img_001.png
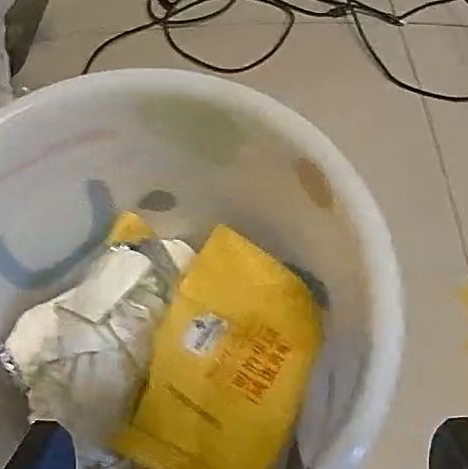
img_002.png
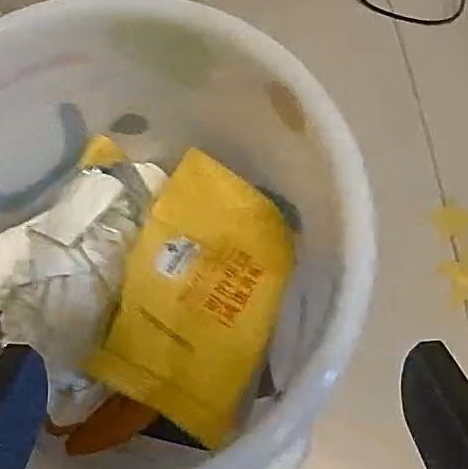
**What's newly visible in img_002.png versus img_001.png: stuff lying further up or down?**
down

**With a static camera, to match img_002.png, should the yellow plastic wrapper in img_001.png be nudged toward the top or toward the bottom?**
toward the top

